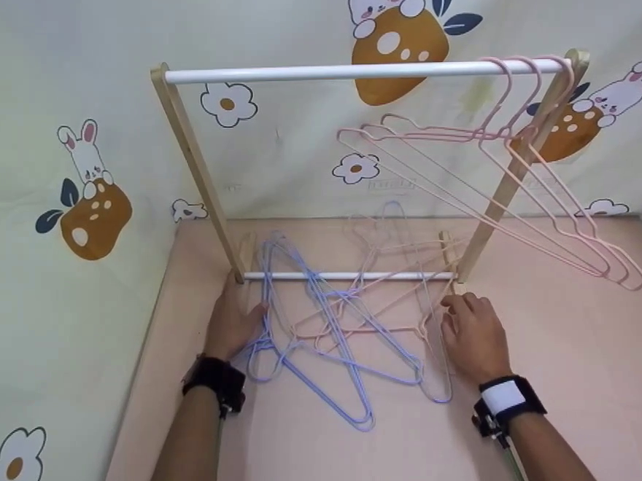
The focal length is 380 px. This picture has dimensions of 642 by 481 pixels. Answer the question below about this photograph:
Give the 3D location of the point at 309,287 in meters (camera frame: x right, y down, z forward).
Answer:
(-0.022, 0.091, 0.740)

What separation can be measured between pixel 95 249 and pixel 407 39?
520mm

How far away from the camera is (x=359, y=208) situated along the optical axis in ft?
2.655

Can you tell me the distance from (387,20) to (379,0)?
0.093 feet

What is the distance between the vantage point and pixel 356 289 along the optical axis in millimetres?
727

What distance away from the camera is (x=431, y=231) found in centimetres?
82.5

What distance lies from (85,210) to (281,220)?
40.2 cm

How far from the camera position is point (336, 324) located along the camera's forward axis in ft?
2.277

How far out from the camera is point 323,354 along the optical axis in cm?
67.2

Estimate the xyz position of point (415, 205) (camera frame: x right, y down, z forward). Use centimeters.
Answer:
(20.2, -7.4, 82.1)

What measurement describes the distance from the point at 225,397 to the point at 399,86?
0.513 m

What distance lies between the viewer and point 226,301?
690 mm

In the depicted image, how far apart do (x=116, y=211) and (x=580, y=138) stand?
75.0 cm

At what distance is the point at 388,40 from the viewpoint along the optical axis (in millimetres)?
489

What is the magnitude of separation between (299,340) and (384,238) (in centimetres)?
28.4

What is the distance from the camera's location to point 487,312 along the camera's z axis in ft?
1.972

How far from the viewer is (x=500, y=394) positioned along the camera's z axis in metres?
0.514

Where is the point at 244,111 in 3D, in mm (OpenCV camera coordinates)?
(-117, -198, 579)
